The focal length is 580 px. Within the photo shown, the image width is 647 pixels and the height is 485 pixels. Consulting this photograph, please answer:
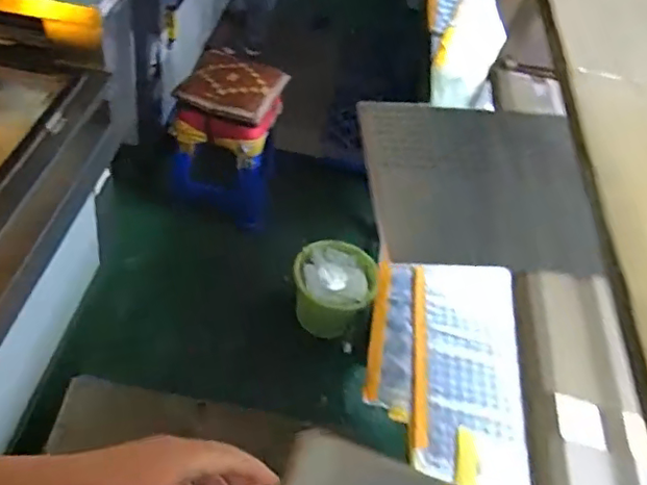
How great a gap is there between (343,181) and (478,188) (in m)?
1.425

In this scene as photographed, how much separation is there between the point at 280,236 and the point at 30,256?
1.215 metres

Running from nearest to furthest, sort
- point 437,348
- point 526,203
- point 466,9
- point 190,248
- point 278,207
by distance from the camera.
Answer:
point 526,203 → point 437,348 → point 466,9 → point 190,248 → point 278,207

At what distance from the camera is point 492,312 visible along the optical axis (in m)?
1.183

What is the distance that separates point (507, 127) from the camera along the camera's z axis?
3.454ft

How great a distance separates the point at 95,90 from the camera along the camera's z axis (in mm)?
1223

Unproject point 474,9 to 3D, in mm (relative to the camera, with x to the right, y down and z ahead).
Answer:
(403, -635, 1623)

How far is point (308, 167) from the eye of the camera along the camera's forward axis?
2354 millimetres

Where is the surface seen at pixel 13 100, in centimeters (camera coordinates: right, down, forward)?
(-66.9, -30.7, 115.6)

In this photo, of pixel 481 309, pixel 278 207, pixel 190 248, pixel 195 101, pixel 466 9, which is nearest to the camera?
pixel 481 309

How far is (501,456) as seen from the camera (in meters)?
0.983

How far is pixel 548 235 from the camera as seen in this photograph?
3.128 feet

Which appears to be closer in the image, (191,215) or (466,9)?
(466,9)

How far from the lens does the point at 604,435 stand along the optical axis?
70.5 cm

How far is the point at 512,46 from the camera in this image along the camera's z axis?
46.46 inches

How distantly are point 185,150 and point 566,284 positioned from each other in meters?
1.406

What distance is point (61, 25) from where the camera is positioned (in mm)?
1130

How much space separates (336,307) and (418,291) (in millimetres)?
702

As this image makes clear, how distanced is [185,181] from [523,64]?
1.192 meters

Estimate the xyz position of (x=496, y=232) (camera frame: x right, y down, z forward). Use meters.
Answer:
(0.260, -0.019, 0.955)

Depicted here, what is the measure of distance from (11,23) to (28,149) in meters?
0.359
